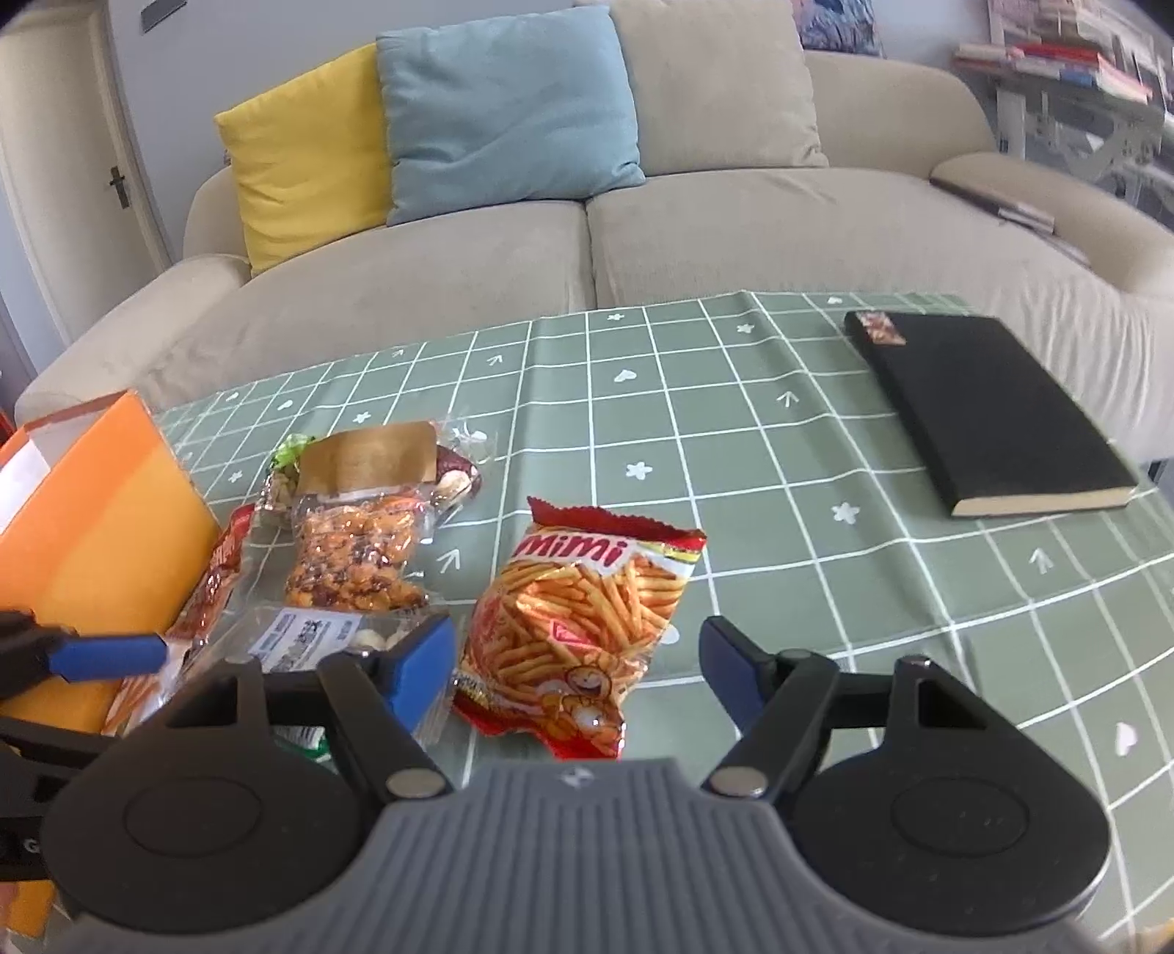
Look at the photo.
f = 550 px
Stitching this image onto the left end of a panorama, would the black notebook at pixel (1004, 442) sit nearer the stitch line than the far edge?
Answer: Yes
If the robot turns its camera a little to the left, does the black notebook move toward the middle of the view?
Answer: No
Splitting the photo down the middle, which half would be safe to throw away if the part of the orange box at pixel (108, 534) is needed, right or left?
Answer: Right
